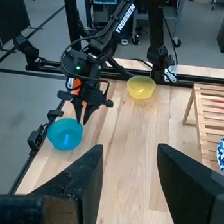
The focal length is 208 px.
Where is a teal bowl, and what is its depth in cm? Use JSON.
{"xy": [63, 134], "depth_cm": 70.3}
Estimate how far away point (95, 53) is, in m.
0.601
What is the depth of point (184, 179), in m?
0.074
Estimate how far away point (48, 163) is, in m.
0.621
